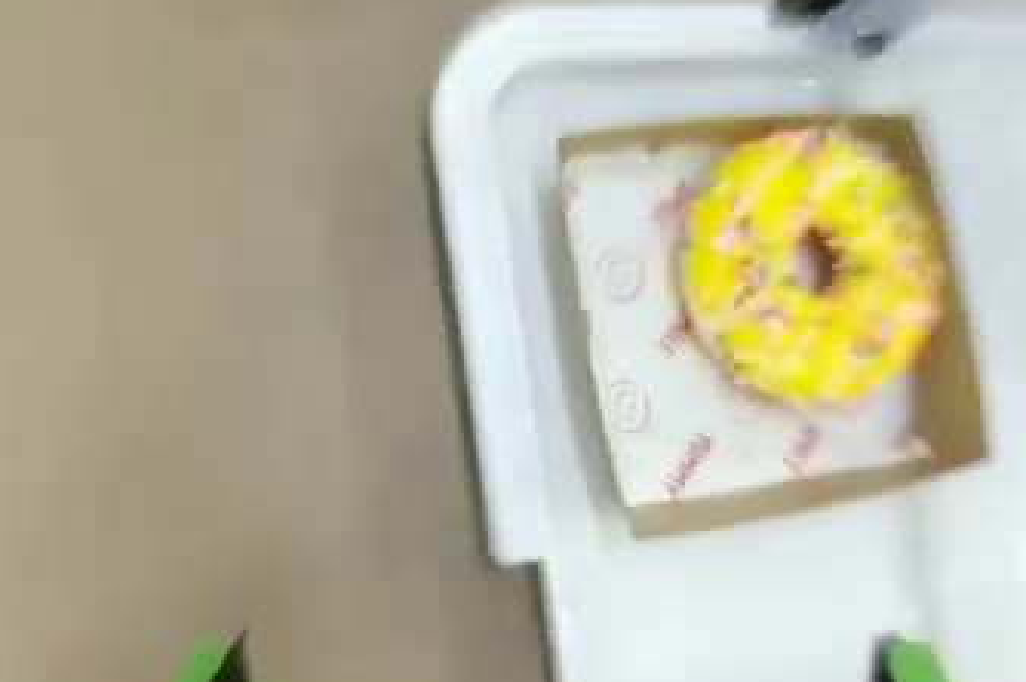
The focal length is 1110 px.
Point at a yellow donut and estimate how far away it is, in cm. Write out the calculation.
Location: (815, 274)
Edge pixels: (812, 130), (812, 403)
Span in pixels = 403 - 130 = 273 px
True span ≈ 9.3 cm
Distance = focal length * true span / span in pixels = 1110 * 9.3 / 273 = 37.8 cm
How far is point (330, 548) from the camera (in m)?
0.343
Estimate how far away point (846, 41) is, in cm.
38.0
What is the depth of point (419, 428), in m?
0.356
